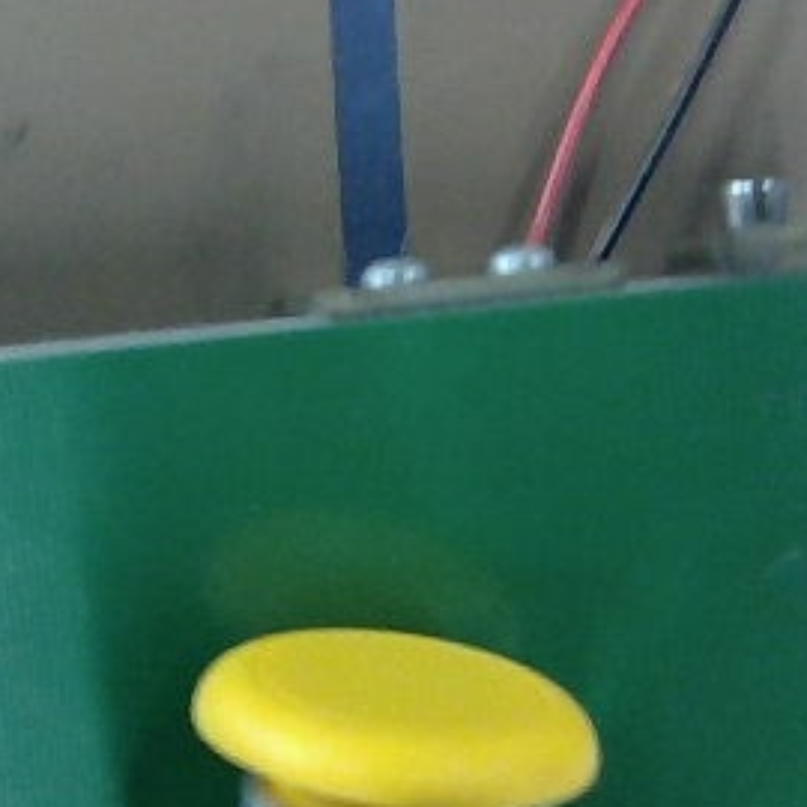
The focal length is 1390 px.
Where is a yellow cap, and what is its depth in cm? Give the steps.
Pixel: (399, 742)
Endpoints: (207, 742), (596, 742)
Apparent size = 596 - 207 = 389 px
True size ≈ 3.9 cm
Distance = focal length * true size / apparent size = 1390 * 3.9 / 389 = 13.9 cm
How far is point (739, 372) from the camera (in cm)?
15.3
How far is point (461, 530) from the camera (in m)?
0.157
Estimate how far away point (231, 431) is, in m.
0.155
